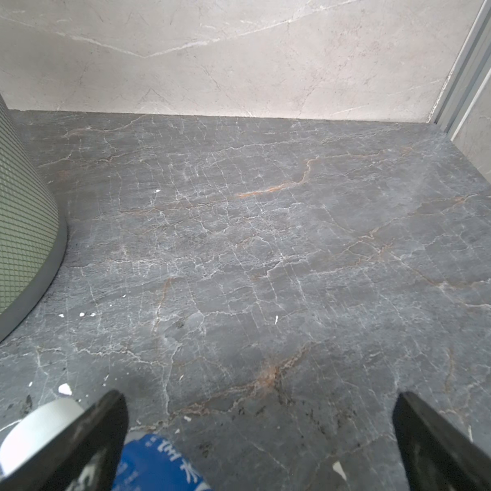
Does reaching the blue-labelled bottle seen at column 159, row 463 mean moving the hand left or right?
left
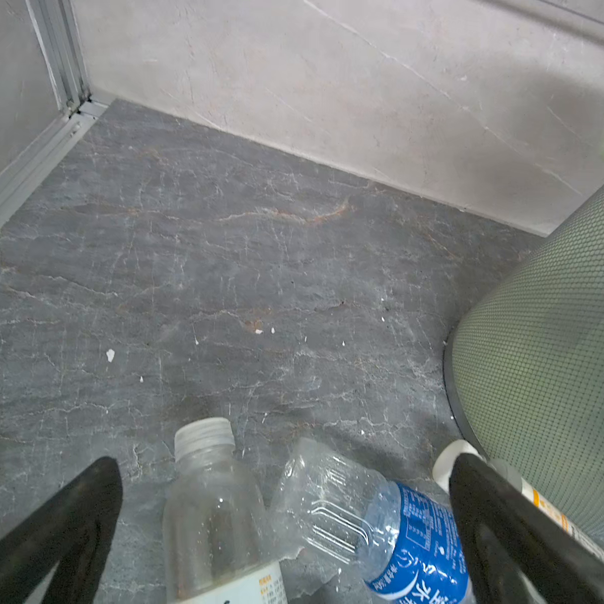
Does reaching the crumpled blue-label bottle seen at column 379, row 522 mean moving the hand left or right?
right
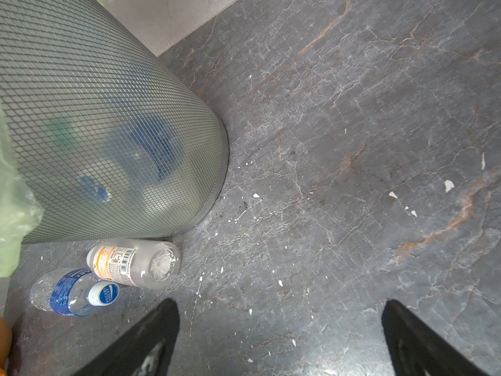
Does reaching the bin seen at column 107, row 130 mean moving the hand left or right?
left
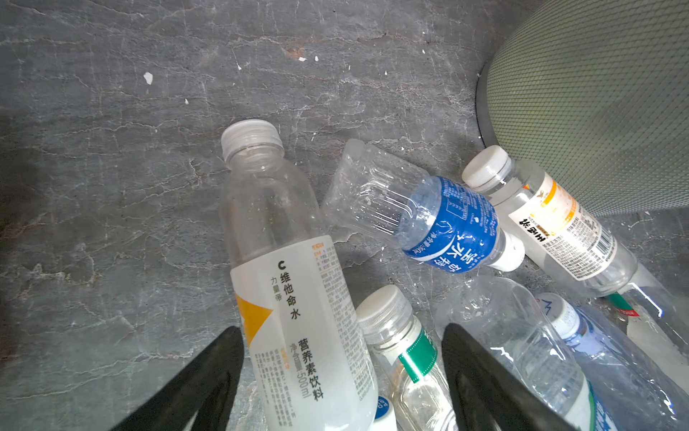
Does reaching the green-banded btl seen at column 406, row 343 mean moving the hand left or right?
right
